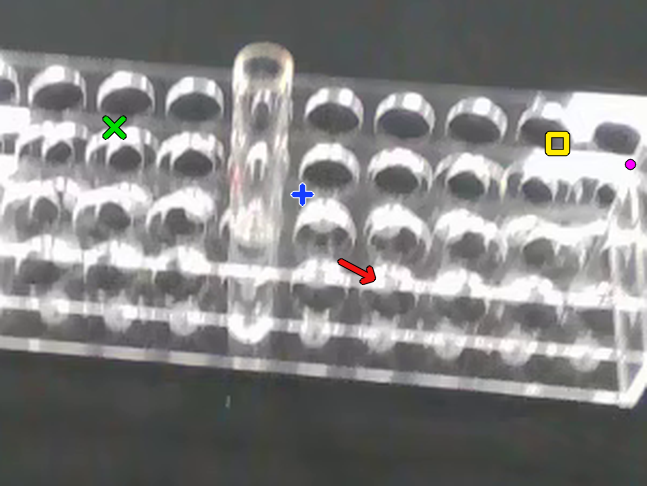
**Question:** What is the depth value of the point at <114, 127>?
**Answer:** around 0.475 meters

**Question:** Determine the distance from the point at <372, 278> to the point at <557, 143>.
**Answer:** around 0.099 meters

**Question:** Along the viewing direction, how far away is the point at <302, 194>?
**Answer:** around 0.456 meters

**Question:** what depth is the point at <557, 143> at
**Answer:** around 0.494 meters

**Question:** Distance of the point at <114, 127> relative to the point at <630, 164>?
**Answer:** around 0.184 meters

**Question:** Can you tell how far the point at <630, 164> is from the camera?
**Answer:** around 0.470 meters

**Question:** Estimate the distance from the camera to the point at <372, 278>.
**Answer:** around 0.443 meters

